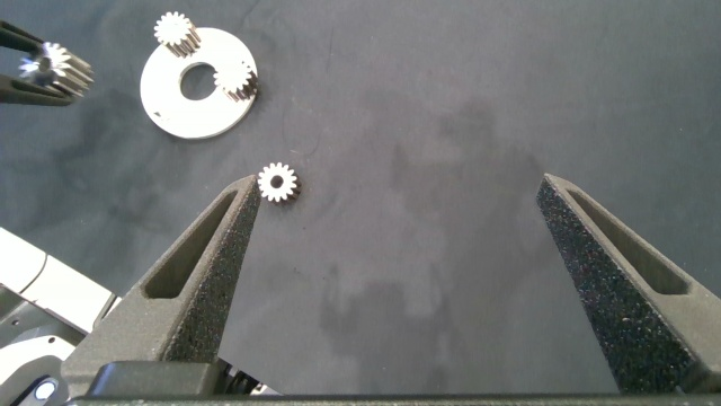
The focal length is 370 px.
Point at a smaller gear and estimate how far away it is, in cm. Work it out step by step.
Pixel: (278, 184)
Endpoints: (272, 163), (284, 202)
Size in pixels = sqrt((284 - 272)^2 + (202 - 163)^2) = 41 px
True size: about 4.4 cm
Distance from the camera = focal length * true size / size in pixels = 370 * 4.4 / 41 = 39.7 cm
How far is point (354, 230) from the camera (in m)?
0.400
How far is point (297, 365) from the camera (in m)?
0.377
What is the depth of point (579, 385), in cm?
36.3
